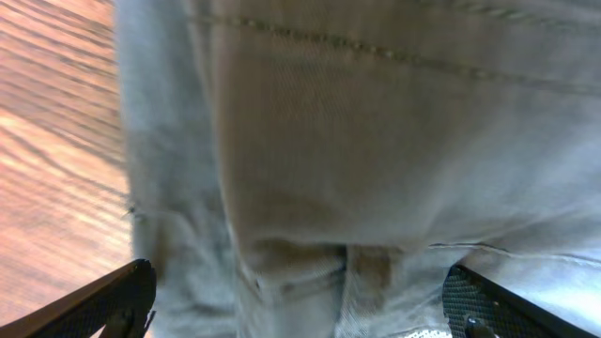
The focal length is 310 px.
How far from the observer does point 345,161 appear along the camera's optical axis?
9.7cm

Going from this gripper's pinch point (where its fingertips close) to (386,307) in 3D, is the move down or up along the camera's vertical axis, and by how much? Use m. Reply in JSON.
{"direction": "down", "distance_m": 0.018}

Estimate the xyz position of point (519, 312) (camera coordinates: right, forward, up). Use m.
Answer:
(0.047, 0.065, -0.031)

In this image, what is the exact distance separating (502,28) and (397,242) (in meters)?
0.071

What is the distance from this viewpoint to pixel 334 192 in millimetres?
100

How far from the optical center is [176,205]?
110 mm

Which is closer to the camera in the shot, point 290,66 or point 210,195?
point 290,66

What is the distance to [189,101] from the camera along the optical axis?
0.314 ft

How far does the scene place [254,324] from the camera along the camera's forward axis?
0.124 m

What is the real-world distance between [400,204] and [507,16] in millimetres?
60

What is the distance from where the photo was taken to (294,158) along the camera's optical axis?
3.84 inches

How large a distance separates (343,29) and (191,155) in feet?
0.204

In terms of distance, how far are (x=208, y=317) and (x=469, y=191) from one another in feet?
0.367

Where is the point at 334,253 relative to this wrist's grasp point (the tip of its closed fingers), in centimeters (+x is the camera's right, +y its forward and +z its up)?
(1.3, 1.5, 0.3)

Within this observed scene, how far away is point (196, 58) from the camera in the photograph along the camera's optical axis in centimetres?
9.0

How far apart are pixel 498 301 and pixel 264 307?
8.1cm

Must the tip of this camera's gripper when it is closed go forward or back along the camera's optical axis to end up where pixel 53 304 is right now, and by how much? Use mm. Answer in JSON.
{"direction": "back", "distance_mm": 31}

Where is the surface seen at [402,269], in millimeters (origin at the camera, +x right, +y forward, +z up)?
(36, 108, -35)

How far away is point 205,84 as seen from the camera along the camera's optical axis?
9.2 cm

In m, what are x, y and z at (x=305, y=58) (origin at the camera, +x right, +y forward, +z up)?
(0.001, 0.087, 0.032)

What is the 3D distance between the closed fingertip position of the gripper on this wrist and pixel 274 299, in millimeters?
28

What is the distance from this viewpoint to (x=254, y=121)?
0.308 ft

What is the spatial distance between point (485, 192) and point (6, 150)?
0.547ft
